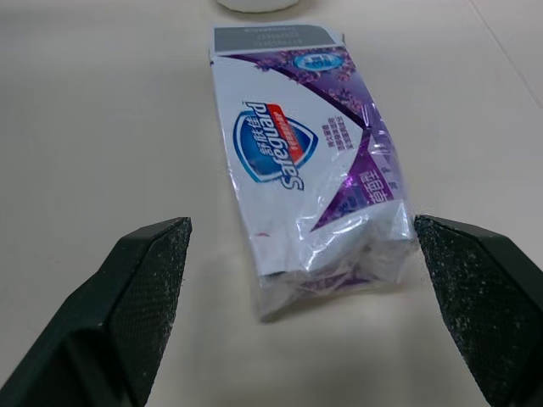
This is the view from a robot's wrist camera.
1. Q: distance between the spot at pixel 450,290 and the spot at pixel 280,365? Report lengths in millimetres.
58 millimetres.
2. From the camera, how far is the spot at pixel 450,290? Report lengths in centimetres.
8.3 centimetres.
